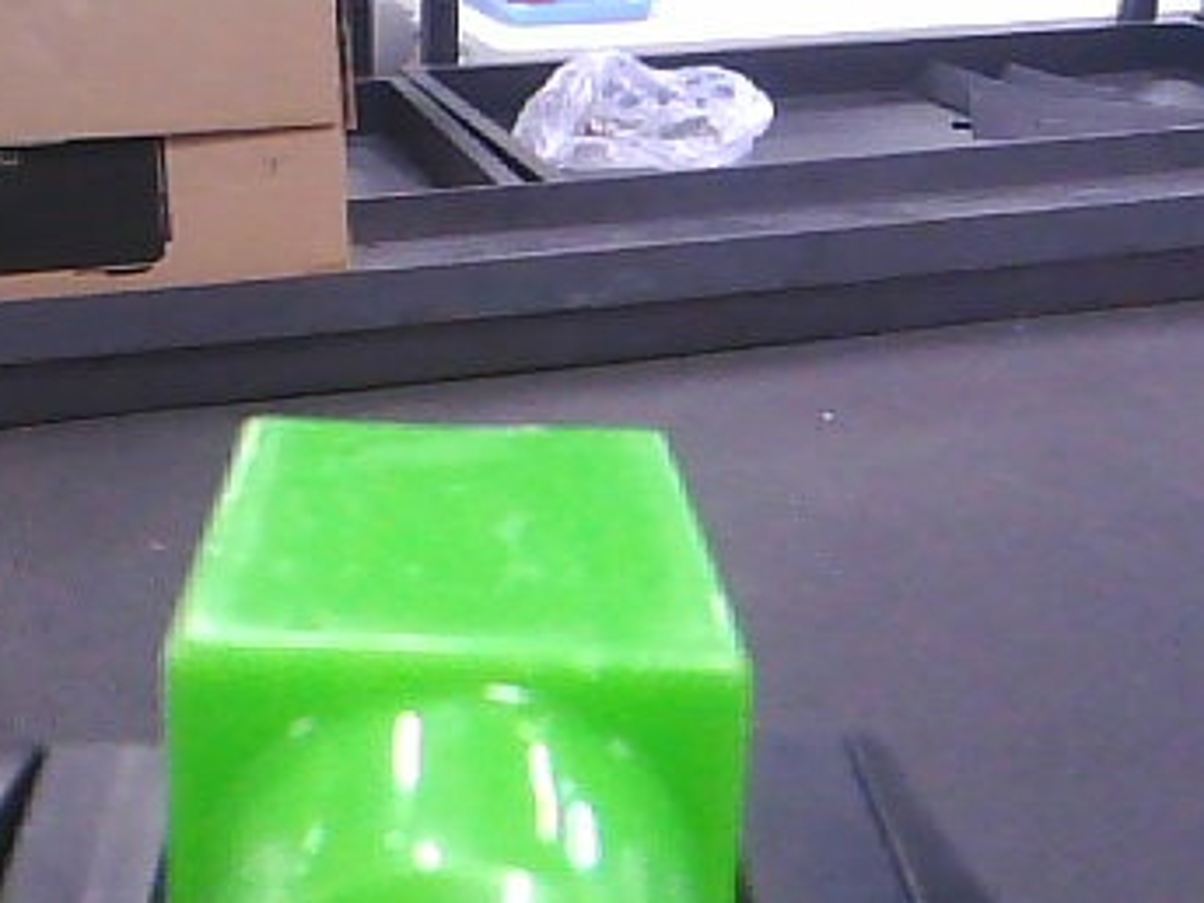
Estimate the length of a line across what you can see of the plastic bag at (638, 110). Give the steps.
Real size ≈ 24.9 cm
Opposite edges: (523, 110), (771, 110)
Apparent size = 771 − 523 = 248 px
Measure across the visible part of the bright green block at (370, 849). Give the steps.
Real size ≈ 2.9 cm
Opposite edges: (170, 846), (736, 856)
Apparent size = √((736 − 170)² + (856 − 846)²) = 566 px
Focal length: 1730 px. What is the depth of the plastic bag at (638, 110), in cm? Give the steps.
Distance = focal length × real size ÷ apparent size = 1730 × 24.9 ÷ 248 = 173.7 cm
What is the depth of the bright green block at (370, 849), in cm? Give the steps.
Distance = focal length × real size ÷ apparent size = 1730 × 2.9 ÷ 566 = 8.9 cm
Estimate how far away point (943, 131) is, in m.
1.812
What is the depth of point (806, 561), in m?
0.813
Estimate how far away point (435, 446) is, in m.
0.116
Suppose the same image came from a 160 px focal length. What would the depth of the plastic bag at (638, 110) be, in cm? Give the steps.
Distance = focal length × real size ÷ apparent size = 160 × 24.9 ÷ 248 = 16.1 cm
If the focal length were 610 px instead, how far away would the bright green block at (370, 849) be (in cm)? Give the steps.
Distance = focal length × real size ÷ apparent size = 610 × 2.9 ÷ 566 = 3.1 cm
